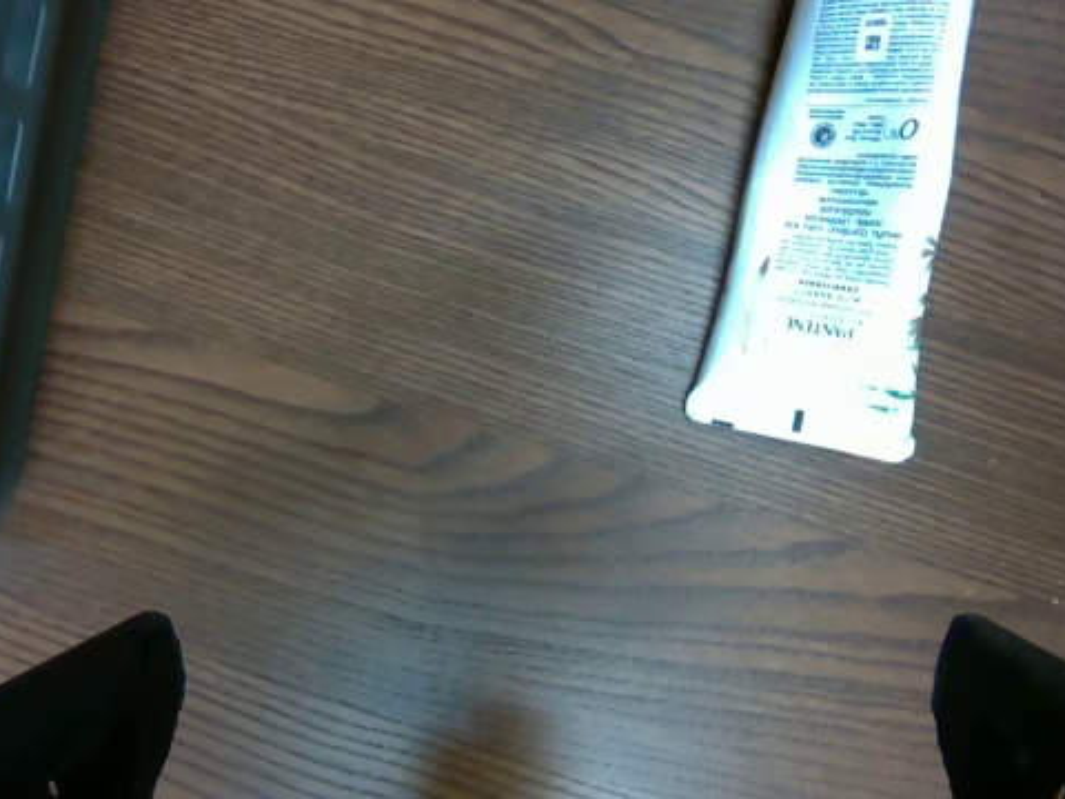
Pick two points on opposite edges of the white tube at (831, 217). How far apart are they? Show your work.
True size: about 6.1 cm
Edges: (743, 205), (937, 232)
Size in pixels = sqrt((937 - 743)^2 + (232 - 205)^2) = 196 px
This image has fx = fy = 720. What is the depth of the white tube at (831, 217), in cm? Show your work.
Distance from the camera = focal length * true size / size in pixels = 720 * 6.1 / 196 = 22.4 cm
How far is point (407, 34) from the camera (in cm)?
26.2
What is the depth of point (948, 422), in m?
0.266
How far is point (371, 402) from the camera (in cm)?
27.2
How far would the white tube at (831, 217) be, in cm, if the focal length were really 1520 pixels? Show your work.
Distance from the camera = focal length * true size / size in pixels = 1520 * 6.1 / 196 = 47.3 cm
